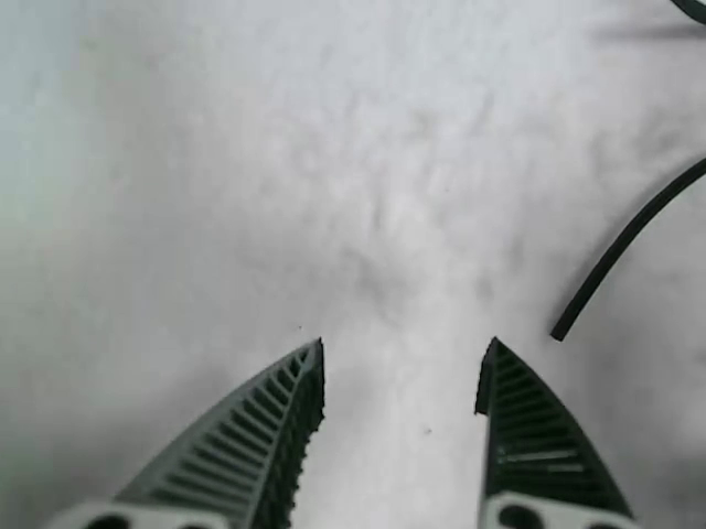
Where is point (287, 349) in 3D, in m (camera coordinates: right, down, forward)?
(-0.016, 0.026, 0.145)

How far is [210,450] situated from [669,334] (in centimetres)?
12.5

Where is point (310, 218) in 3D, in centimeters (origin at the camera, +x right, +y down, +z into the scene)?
(-0.9, -1.2, 14.6)

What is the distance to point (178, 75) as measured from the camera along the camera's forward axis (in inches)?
5.93

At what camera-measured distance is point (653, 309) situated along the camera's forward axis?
0.458 ft

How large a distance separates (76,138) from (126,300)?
0.051 m

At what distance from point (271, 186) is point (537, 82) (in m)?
0.082

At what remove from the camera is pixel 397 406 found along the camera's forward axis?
0.468 ft

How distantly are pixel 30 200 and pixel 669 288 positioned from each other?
18.7cm

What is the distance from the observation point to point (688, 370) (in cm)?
13.9

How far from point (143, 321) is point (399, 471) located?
0.086 meters

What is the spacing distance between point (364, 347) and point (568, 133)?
0.275 feet

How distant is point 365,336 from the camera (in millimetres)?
144

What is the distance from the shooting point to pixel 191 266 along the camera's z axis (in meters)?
0.148

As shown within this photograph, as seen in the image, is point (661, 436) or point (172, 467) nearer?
point (172, 467)

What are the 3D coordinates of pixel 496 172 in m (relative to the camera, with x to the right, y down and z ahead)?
(0.044, -0.025, 0.144)

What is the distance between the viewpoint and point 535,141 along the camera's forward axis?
0.143 meters

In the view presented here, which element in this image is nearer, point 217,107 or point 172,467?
point 172,467

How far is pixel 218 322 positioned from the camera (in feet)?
0.482

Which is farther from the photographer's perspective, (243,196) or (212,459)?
(243,196)

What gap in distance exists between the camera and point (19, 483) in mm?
148
